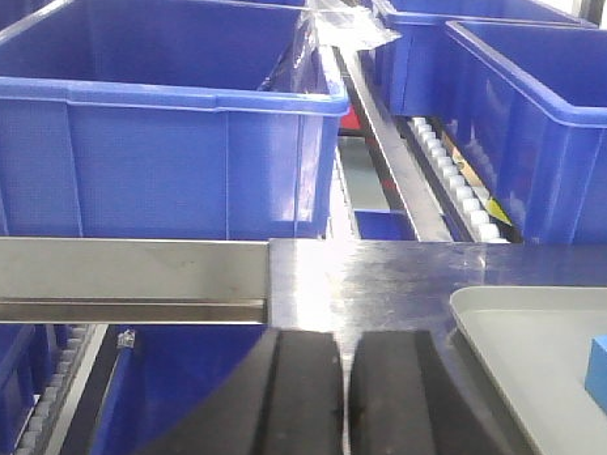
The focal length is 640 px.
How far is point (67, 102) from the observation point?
21.43 inches

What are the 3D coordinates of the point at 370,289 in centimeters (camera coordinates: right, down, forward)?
(5.4, 5.0, 51.6)

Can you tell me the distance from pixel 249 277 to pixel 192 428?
55.7 centimetres

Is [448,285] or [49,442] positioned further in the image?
[49,442]

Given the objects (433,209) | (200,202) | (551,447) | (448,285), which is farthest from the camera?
(433,209)

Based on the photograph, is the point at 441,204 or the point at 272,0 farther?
the point at 272,0

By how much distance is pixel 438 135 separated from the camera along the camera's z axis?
101.2cm

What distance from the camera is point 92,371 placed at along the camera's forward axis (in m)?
1.269

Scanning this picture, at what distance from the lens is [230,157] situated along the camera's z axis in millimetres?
587

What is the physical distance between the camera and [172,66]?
3.208ft

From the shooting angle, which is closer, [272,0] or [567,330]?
[567,330]

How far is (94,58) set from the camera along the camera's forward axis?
0.965 meters

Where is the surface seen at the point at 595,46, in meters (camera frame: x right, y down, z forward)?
(0.453, -0.281, 0.988)

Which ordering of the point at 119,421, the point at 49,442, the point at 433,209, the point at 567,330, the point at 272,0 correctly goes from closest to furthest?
the point at 567,330, the point at 433,209, the point at 119,421, the point at 49,442, the point at 272,0

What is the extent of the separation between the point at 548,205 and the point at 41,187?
483mm

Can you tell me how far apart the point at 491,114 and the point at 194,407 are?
2.535ft

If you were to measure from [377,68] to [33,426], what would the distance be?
0.877m

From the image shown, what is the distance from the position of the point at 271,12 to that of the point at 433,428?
93.8 centimetres

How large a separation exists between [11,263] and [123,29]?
46.7cm

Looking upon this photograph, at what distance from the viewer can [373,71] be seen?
1.139 metres

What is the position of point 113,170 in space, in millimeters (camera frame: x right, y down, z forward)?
(-170, -51, 588)

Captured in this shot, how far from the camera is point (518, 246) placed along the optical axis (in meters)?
0.622

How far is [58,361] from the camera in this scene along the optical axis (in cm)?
133.1
